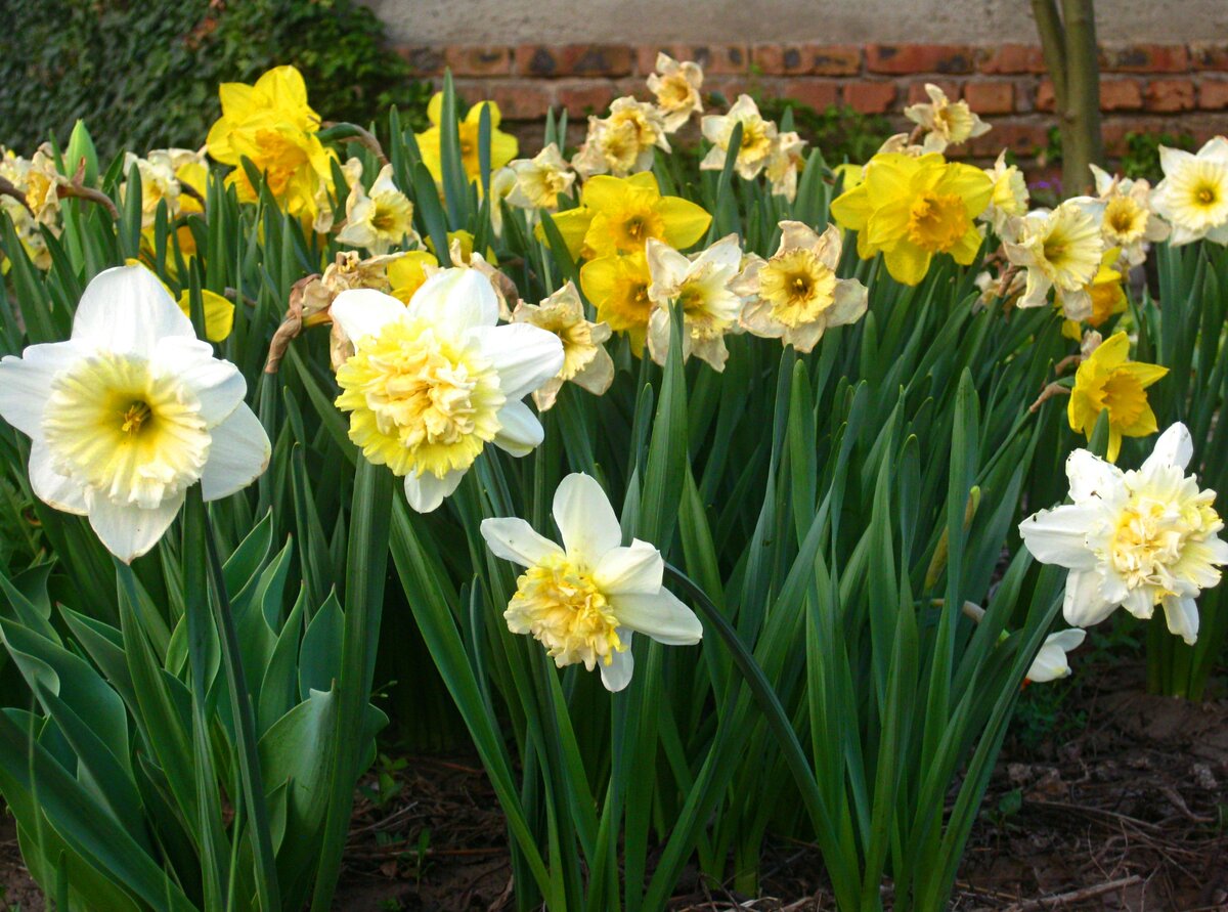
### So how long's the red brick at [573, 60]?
roughly 0.209 m

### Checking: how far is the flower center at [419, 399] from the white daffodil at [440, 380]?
roughly 0.012 m

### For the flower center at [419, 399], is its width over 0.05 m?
yes

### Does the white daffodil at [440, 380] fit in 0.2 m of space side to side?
yes

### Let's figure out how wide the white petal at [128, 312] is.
roughly 0.046 m

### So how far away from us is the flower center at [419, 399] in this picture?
roughly 0.728 m

